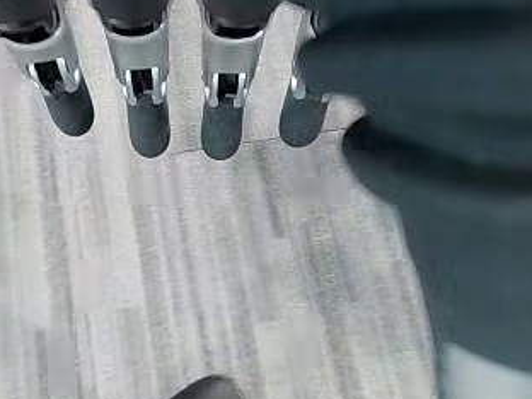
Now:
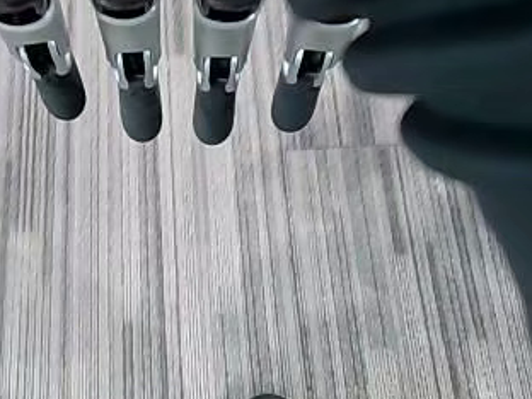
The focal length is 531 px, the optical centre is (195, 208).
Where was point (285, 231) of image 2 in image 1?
[178, 228]
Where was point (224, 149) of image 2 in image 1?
[117, 157]
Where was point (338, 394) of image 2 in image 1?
[233, 366]
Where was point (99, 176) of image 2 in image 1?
[3, 197]
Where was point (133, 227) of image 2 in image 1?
[39, 241]
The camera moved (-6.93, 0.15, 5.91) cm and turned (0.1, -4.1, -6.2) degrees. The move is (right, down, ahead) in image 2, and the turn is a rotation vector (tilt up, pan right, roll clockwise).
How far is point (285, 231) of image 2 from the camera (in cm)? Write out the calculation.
In image 1: (178, 228)
Lens distortion: small
Without the rotation = (178, 228) rotated by (-0.1, 4.1, 6.2) degrees = (214, 229)
Shift in x = 214 − 285 = -71 px
Pixels from centre = 214 − 195 = 19 px
Depth = (focal length × move right − pixels from centre × move ahead) / shift = (531 × (-6.93) − 19 × 5.91) / (-71) = (-3679.83 − 112.29) / (-71) = -3792.12 / (-71) = 53.4 cm
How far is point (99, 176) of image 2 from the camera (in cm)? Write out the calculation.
In image 1: (3, 197)
Lens distortion: small
Without the rotation = (3, 197) rotated by (-0.1, 4.1, 6.2) degrees = (47, 180)
Shift in x = 47 − 99 = -52 px
Pixels from centre = 47 − 195 = -148 px
Depth = (focal length × move right − pixels from centre × move ahead) / shift = (531 × (-6.93) − (-148) × 5.91) / (-52) = (-3679.83 − (-874.68)) / (-52) = -2805.15 / (-52) = 53.9 cm
